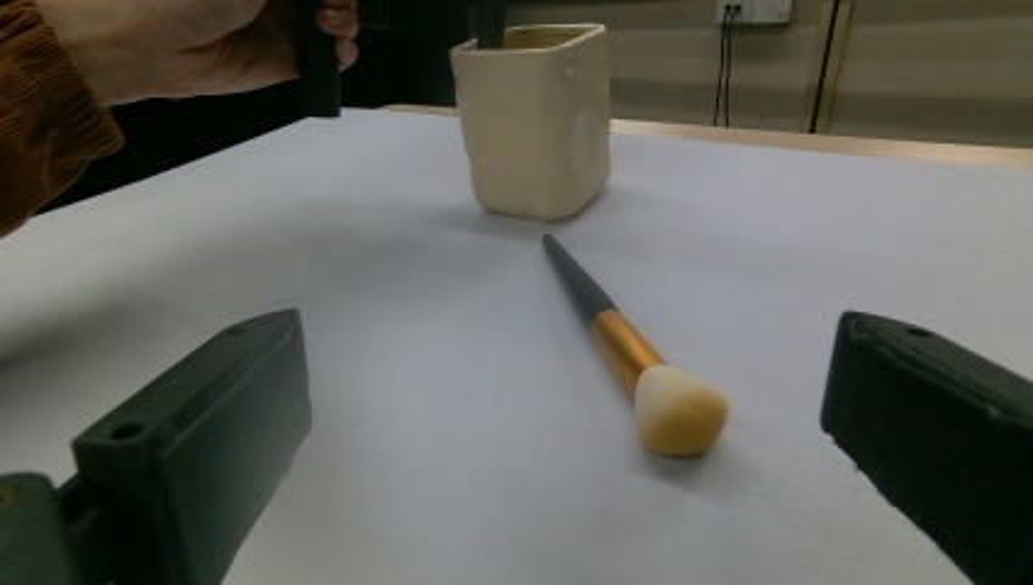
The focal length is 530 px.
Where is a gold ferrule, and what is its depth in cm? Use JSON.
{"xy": [629, 354], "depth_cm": 21.5}
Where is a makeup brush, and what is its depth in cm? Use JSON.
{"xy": [678, 405], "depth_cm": 17.7}
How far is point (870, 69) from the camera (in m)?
1.24
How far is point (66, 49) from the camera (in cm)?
25.3
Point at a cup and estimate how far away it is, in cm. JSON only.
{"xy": [532, 86], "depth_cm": 29.9}
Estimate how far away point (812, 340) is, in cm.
23.2
